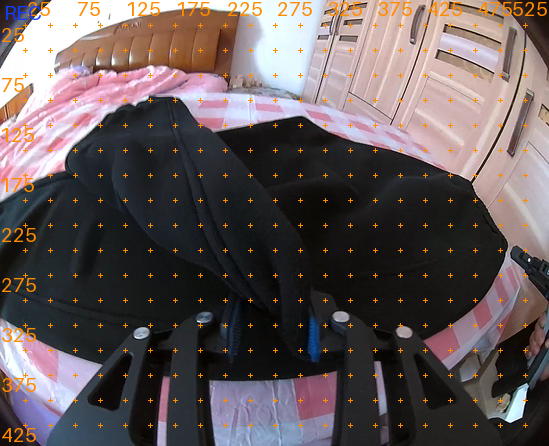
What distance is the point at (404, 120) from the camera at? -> around 580 mm
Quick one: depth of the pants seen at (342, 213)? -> around 184 mm
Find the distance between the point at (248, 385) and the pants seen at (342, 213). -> around 155 mm
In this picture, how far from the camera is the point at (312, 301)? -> around 94 mm
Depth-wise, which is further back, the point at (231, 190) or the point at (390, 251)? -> the point at (390, 251)
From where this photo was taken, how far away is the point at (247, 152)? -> around 223 mm
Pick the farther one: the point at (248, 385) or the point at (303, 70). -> the point at (303, 70)
